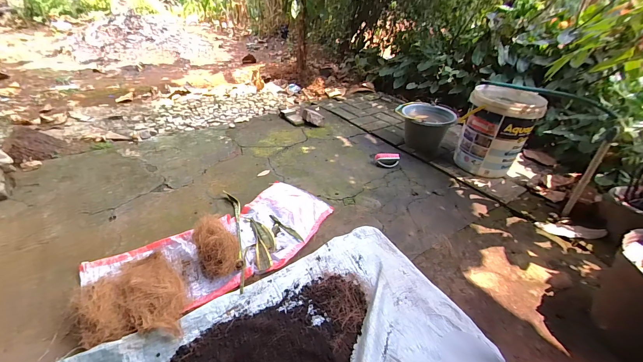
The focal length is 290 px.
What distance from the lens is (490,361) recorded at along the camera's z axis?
71.0cm

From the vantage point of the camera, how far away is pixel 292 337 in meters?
0.728

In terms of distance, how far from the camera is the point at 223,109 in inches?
81.92

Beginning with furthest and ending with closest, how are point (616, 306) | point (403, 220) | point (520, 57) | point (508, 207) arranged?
point (520, 57) > point (508, 207) > point (403, 220) > point (616, 306)

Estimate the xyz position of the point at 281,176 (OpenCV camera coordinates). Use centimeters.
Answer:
(-18.7, -1.9, 137.0)

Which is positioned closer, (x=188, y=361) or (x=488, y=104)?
(x=188, y=361)

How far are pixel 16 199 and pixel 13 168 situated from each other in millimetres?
252

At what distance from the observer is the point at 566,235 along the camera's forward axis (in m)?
1.160

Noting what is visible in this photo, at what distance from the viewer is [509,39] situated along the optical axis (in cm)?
229.7

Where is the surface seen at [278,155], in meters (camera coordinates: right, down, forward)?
(-0.232, -0.138, 1.565)

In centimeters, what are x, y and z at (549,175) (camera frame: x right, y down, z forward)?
(123.8, -2.9, 159.3)

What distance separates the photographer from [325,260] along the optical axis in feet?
3.086

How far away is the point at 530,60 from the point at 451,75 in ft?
1.981

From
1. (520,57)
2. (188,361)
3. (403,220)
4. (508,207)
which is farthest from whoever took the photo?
(520,57)

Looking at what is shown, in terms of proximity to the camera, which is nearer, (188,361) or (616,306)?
(188,361)

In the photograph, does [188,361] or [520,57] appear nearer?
[188,361]

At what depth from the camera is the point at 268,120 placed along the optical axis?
1978 mm

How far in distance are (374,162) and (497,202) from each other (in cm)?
60.1

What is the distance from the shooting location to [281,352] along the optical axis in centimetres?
69.8

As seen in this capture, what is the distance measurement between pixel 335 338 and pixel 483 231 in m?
0.755

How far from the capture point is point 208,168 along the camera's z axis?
1409 mm

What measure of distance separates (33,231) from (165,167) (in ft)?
1.691

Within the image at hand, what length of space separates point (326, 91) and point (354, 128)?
93.2 centimetres
